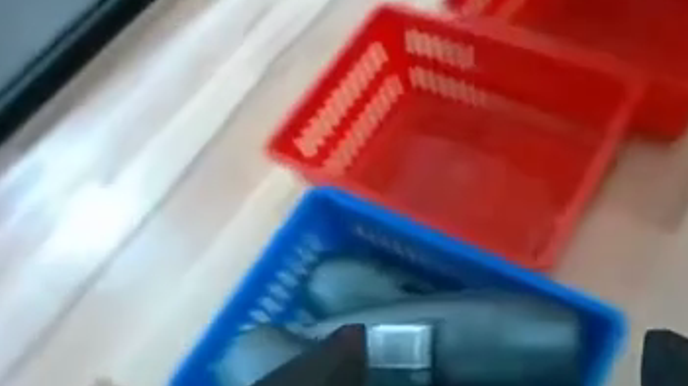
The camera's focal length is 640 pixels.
Query: How far away does the spot at 165,196 sit from the point where this was shot? Roughly is fine. Spell it out.
Result: three hundred ninety-nine millimetres
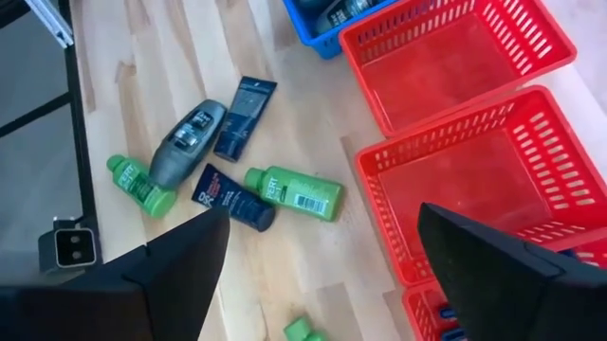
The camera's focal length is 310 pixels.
Query: How far away does the spot at 152,301 sit from the point where this was shot? Roughly is fine. Spell it out.
Result: sixty-one millimetres
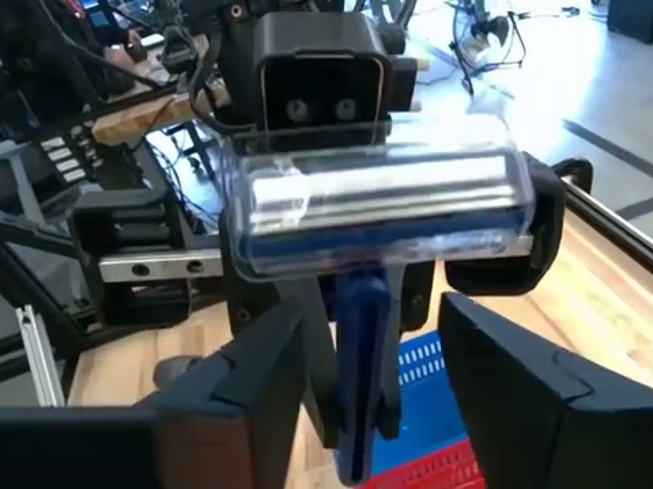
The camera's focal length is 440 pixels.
Query: How far away does the spot at 36,355 sit from the point where this was shot? Roughly is fine. Spell it out.
Result: five hundred eighty-eight millimetres
